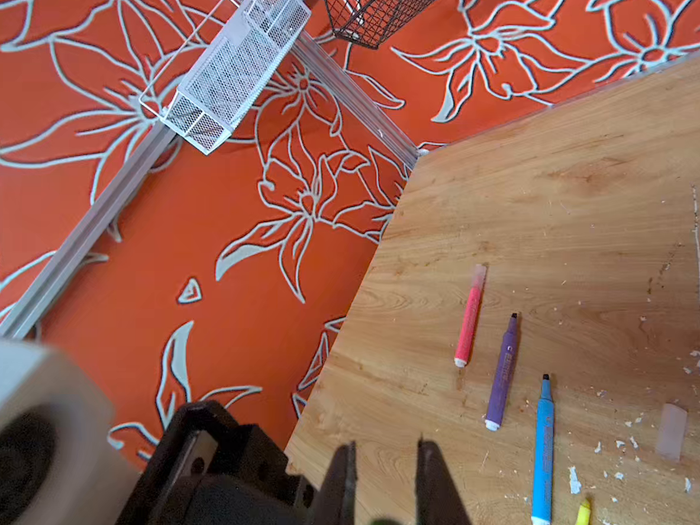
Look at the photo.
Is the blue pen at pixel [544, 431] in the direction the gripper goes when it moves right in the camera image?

Yes.

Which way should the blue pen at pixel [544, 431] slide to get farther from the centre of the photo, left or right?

Right.

